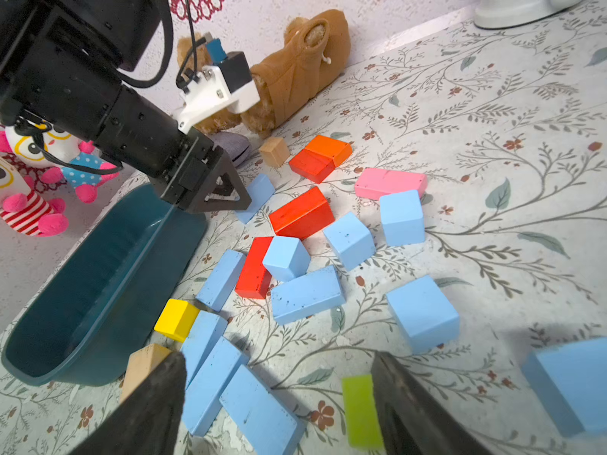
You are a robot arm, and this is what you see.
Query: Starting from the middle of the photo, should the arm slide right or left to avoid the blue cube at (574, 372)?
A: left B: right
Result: A
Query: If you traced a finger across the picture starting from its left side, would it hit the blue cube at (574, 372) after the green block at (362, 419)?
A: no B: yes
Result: B
